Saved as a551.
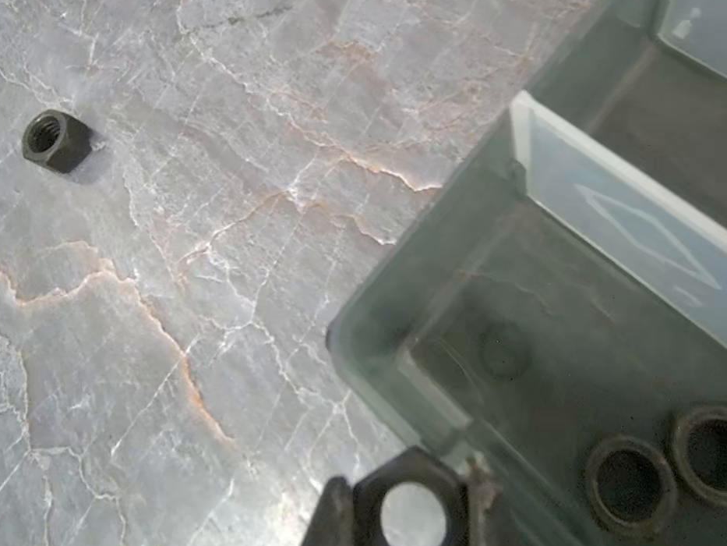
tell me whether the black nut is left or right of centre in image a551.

left

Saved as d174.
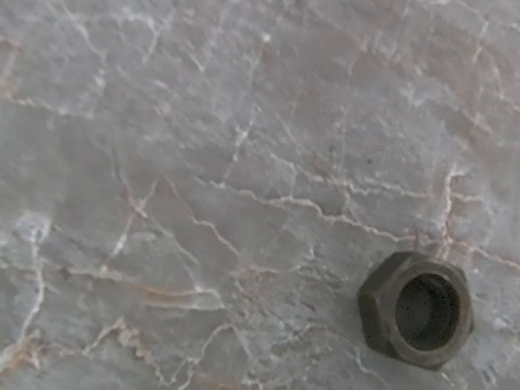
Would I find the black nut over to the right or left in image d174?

right

